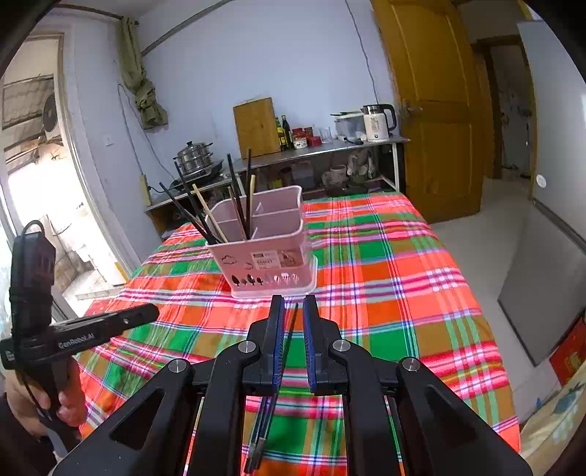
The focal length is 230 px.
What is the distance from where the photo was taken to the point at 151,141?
1.482 meters

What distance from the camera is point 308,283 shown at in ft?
1.120

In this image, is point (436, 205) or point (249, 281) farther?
point (436, 205)

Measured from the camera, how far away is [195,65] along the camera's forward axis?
4.048 ft

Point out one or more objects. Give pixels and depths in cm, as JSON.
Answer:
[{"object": "steamer pot", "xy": [194, 157], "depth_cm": 135.9}, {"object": "yellow door", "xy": [436, 110], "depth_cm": 110.0}, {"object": "metal shelf", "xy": [329, 146], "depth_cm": 131.9}]

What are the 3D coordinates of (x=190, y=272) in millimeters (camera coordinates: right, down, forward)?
(-218, 59, 452)

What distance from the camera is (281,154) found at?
4.792 feet

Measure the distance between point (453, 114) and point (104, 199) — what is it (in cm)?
241.4

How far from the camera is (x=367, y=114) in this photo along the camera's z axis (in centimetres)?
113.1

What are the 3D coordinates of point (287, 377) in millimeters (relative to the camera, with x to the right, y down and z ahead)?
(-4, 152, 230)

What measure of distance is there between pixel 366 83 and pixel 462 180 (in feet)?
3.531

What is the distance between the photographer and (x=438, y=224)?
5.063ft

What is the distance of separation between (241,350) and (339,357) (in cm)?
3.6

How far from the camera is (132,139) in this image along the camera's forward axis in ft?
3.926

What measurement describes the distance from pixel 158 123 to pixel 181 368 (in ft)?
6.553

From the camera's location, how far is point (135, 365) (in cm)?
26.3

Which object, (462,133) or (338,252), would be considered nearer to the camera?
(338,252)
